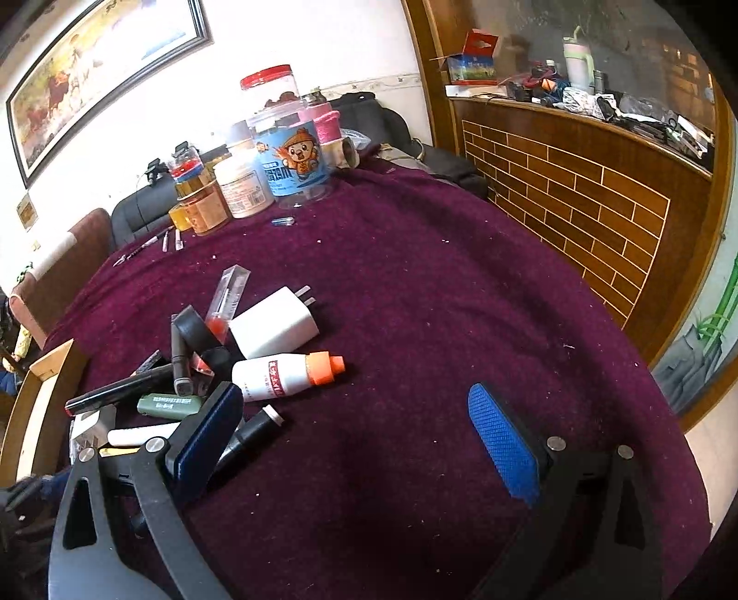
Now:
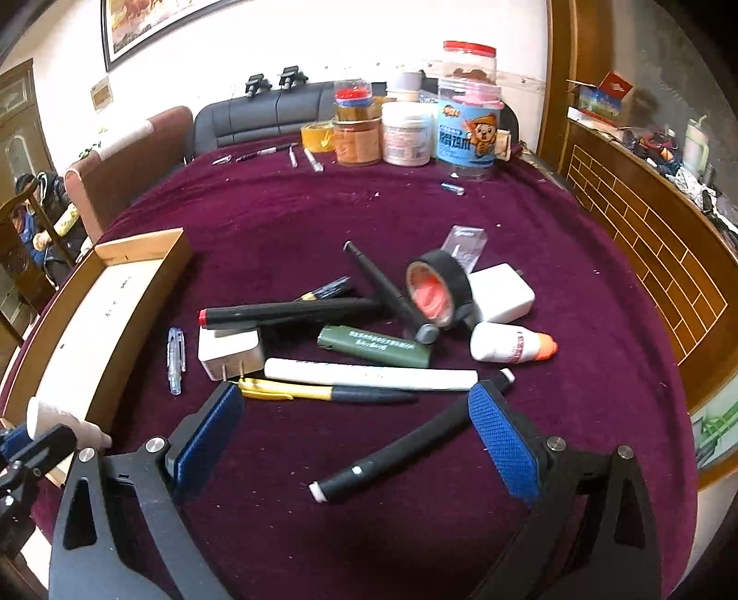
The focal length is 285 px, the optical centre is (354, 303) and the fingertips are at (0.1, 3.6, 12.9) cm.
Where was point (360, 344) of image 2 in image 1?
[158, 406]
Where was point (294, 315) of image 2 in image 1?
[119, 393]
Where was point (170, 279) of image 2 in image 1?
[71, 384]
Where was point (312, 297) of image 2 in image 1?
[134, 374]
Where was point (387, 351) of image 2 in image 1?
[173, 409]
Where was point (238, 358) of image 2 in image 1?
[90, 434]
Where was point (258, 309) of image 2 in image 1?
[97, 392]
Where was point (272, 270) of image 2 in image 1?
[132, 356]
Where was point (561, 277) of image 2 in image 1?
[388, 269]
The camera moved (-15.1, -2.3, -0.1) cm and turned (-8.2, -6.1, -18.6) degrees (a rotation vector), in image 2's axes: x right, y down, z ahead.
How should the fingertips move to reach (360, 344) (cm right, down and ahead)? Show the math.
Match in image 1: (158, 406)
Lens distortion: too large to triangulate
Depth by eye ≈ 19.5 cm
Right of the camera = (x − centre x) × depth ÷ focal length = (360 − 354) × 19.5 ÷ 285 = 0.4 cm
Down from the camera = (y − centre y) × depth ÷ focal length = (344 − 303) × 19.5 ÷ 285 = 2.8 cm
Offset = (right, down, depth) − fingertips = (0.4, 2.8, 19.5) − (0.1, 3.6, 12.9) = (0.3, -0.8, 6.6) cm
Between the fingers? no
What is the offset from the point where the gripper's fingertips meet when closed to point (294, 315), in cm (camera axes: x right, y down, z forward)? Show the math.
Match in image 1: (119, 393)
Lens distortion: too large to triangulate
Depth by eye ≈ 20.1 cm
Right of the camera = (x − centre x) × depth ÷ focal length = (294 − 354) × 20.1 ÷ 285 = -4.2 cm
Down from the camera = (y − centre y) × depth ÷ focal length = (315 − 303) × 20.1 ÷ 285 = 0.8 cm
Offset = (right, down, depth) − fingertips = (-4.2, 0.8, 20.1) − (0.1, 3.6, 12.9) = (-4.3, -2.8, 7.2) cm
Between the fingers? no
